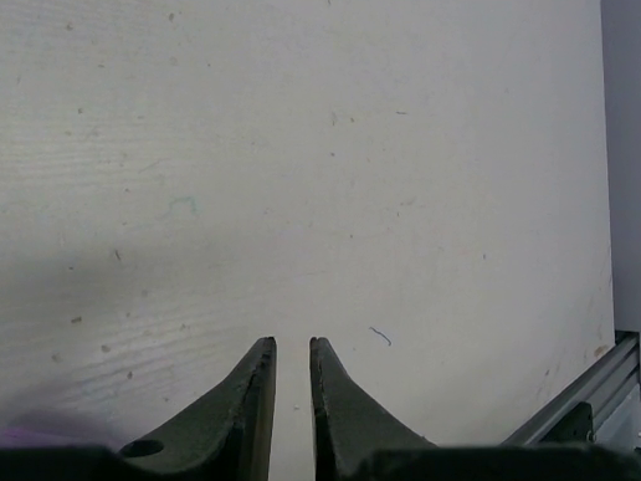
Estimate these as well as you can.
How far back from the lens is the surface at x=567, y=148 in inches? 19.7 inches.
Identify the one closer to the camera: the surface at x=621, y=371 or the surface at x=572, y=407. The surface at x=572, y=407 is nearer.
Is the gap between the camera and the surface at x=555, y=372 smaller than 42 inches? Yes
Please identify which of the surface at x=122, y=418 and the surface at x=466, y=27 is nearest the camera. It's the surface at x=122, y=418.
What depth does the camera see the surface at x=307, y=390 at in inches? 10.2 inches or so.
